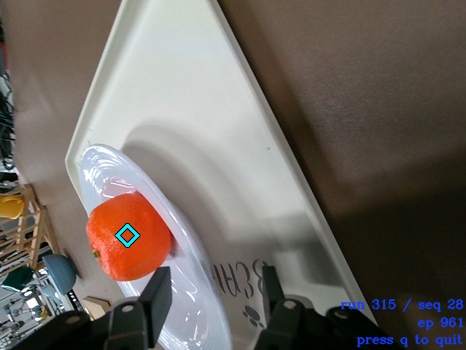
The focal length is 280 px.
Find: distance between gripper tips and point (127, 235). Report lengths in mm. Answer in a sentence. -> From the fingertips, the distance to point (127, 235) comes to 85 millimetres.
